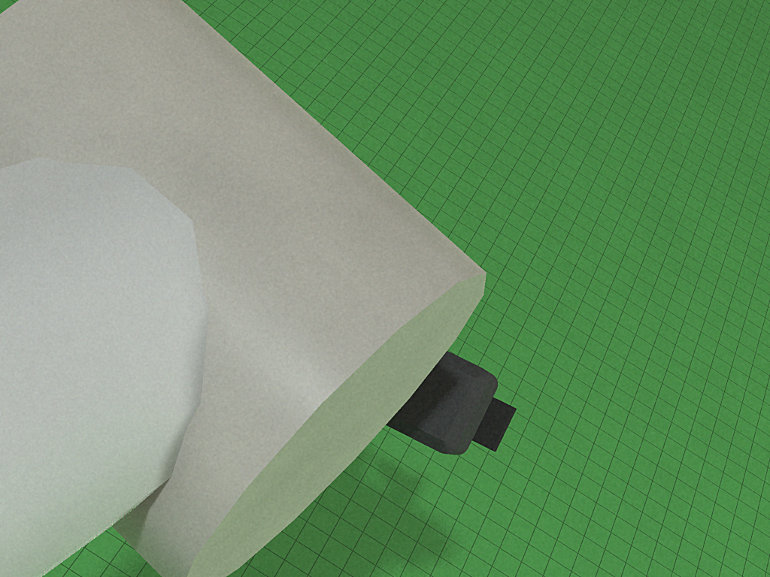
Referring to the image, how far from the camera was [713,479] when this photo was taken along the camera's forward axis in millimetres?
1063

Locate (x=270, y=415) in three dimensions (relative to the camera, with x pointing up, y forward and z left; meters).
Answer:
(-0.024, 0.261, 0.021)

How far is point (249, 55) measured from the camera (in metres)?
1.164

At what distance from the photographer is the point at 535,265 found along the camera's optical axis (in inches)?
44.92

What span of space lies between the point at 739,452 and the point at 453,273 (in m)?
0.863

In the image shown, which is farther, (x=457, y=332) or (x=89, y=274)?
(x=457, y=332)

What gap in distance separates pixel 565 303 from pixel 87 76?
871 millimetres

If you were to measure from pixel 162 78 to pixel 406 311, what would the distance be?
7.0 cm

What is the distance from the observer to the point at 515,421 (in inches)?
39.98

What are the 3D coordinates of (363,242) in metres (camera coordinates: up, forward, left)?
(0.009, 0.278, 0.004)

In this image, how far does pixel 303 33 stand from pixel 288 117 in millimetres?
937

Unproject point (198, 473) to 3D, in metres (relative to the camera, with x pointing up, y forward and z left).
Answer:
(-0.035, 0.265, 0.035)

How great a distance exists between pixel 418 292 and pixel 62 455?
0.080 meters

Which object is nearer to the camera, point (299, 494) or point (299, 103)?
point (299, 494)

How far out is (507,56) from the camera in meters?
1.327

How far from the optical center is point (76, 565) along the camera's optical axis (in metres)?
0.795

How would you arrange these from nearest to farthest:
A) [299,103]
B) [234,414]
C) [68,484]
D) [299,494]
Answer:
[68,484] → [234,414] → [299,494] → [299,103]

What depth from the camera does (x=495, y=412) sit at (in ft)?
1.478

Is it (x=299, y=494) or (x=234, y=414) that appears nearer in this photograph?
(x=234, y=414)

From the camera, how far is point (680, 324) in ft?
3.839

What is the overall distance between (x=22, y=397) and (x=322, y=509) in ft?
2.240

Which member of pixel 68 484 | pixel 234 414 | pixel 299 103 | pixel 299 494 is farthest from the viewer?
pixel 299 103

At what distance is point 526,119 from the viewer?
1.272 metres
